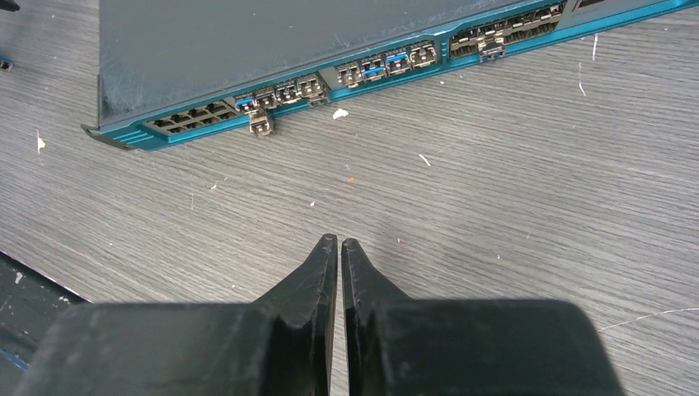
Prompt: At what distance from the camera does the surface at (131,153) appear?
Response: 11.2 inches

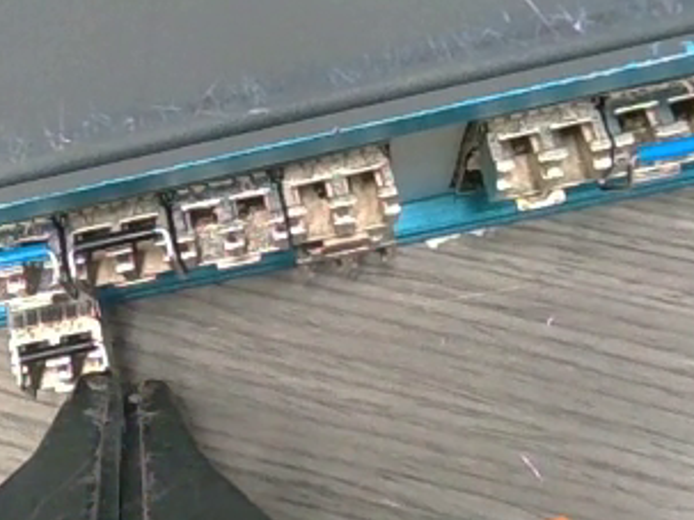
Prompt: At what distance from the camera does the surface at (592,255) appear?
Response: 6.2 inches

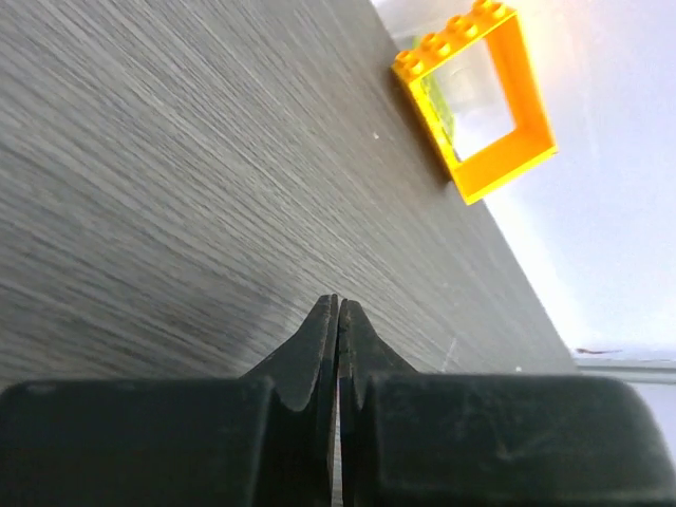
Prompt: At what distance from the camera does the surface at (569,182) appear?
Response: 14.8 inches

